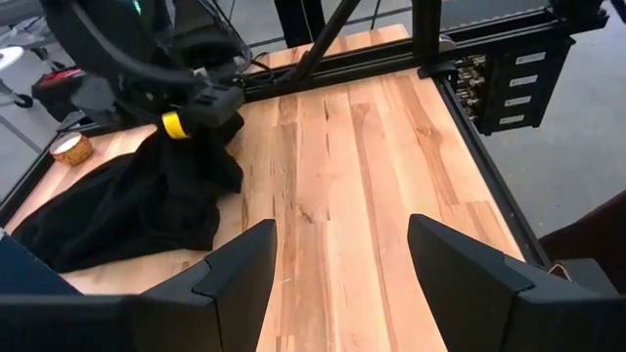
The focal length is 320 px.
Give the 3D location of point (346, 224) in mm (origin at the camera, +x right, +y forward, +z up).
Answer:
(38, 383, -54)

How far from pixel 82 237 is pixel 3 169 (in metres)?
2.330

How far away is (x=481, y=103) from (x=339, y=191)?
0.344 m

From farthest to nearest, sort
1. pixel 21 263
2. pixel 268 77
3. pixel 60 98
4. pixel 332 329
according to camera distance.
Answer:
pixel 60 98
pixel 268 77
pixel 332 329
pixel 21 263

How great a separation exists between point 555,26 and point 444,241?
56.6 cm

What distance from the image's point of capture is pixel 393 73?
556 mm

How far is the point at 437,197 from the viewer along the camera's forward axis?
376 mm

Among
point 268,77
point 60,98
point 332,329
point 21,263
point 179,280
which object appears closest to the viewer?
point 179,280

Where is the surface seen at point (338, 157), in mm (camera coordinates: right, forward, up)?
(34, 462, 31)

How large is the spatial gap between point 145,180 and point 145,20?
219 mm

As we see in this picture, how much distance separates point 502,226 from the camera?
1.083 ft

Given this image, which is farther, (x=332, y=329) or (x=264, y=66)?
(x=264, y=66)

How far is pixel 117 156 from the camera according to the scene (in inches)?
21.02

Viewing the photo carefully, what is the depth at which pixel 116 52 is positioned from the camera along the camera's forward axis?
0.244 metres

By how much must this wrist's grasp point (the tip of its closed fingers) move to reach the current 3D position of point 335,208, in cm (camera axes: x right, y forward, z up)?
(1.6, 29.3, -1.8)

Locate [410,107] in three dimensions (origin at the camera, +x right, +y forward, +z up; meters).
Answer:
(0.146, 0.487, 0.111)

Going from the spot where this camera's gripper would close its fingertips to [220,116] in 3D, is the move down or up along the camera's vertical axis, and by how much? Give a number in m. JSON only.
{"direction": "up", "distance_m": 0.082}

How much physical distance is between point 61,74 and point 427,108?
2.219 meters

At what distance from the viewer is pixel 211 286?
0.061m

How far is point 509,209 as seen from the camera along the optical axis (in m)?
0.334

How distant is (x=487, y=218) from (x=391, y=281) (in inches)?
4.93

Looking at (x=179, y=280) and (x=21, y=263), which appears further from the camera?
(x=21, y=263)

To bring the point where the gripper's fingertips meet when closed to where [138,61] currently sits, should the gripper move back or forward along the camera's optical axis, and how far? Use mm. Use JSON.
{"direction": "forward", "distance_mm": 147}

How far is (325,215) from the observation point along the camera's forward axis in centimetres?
39.9

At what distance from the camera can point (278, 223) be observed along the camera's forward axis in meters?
0.404

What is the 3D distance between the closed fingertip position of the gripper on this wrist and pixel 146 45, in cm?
23.8

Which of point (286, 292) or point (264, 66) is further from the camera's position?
point (264, 66)
